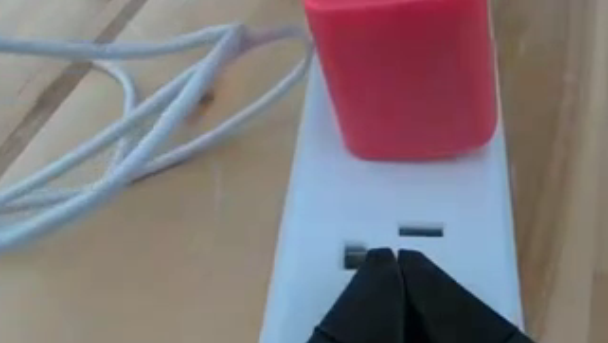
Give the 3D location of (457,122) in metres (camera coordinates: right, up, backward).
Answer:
(0.030, 0.010, -0.120)

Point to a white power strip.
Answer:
(393,234)

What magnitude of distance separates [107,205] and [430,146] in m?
0.096

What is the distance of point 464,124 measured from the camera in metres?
0.120

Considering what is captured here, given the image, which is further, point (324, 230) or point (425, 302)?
point (324, 230)

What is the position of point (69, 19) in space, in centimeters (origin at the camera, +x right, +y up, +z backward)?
(-9.2, 6.0, -24.7)

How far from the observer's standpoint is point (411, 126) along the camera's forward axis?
12.2cm

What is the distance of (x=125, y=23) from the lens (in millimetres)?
241

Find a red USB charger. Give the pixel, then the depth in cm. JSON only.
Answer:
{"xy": [402, 25], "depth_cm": 10.5}

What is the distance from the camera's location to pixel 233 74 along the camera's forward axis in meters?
0.211

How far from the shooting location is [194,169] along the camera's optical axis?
0.181 meters

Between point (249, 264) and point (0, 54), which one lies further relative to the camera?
point (0, 54)

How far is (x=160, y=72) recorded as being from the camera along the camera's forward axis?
21.7 centimetres

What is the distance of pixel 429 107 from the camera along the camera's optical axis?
0.386 feet

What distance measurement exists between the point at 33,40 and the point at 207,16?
0.208 feet

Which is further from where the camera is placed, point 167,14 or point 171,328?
point 167,14

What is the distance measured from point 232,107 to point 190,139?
19 mm

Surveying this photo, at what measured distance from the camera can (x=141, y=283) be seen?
155 mm

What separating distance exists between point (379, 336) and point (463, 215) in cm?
5.3
